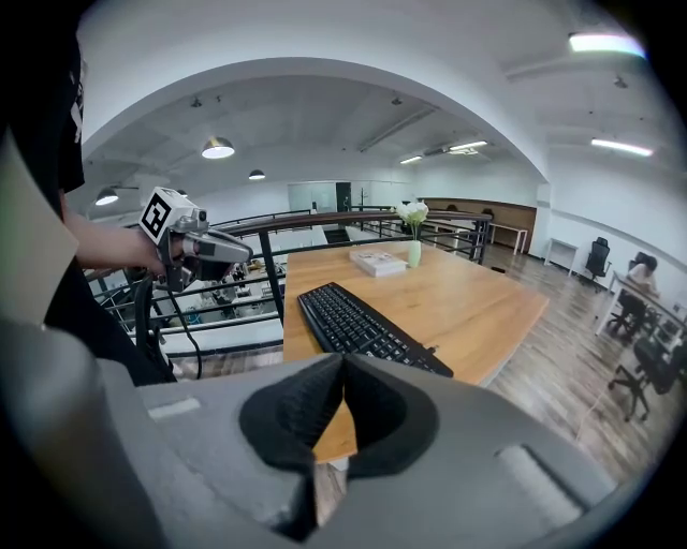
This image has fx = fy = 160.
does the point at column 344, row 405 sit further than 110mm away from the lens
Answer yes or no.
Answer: yes
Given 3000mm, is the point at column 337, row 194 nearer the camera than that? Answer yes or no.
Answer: no
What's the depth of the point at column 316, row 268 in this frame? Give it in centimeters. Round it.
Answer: 76
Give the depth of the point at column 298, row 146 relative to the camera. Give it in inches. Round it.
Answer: 179
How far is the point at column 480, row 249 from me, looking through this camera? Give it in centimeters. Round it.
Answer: 187
